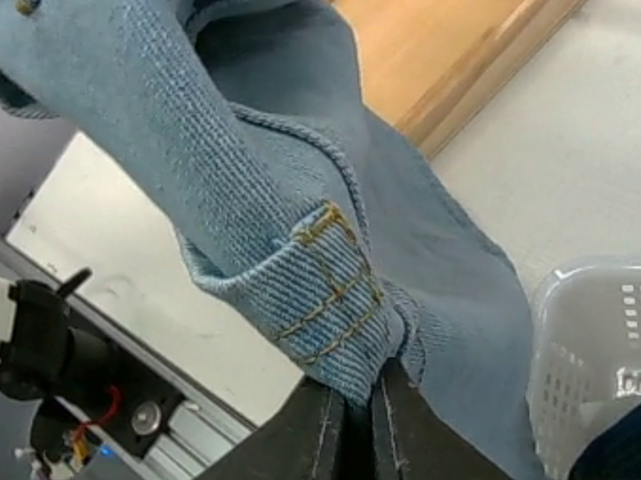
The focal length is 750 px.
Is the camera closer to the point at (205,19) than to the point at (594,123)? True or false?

true

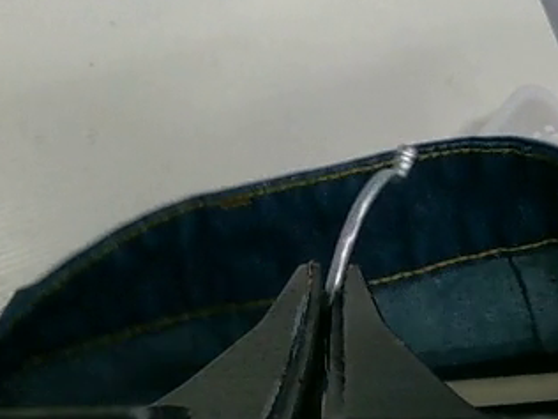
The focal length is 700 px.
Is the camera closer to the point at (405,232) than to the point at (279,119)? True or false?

true

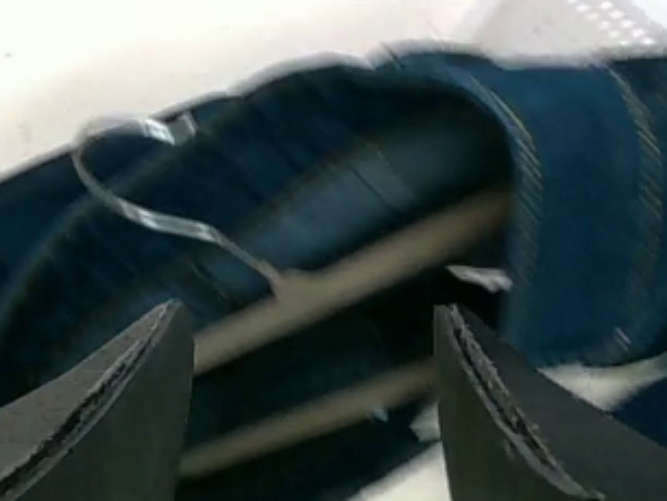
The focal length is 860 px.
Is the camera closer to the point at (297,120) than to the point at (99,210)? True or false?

true

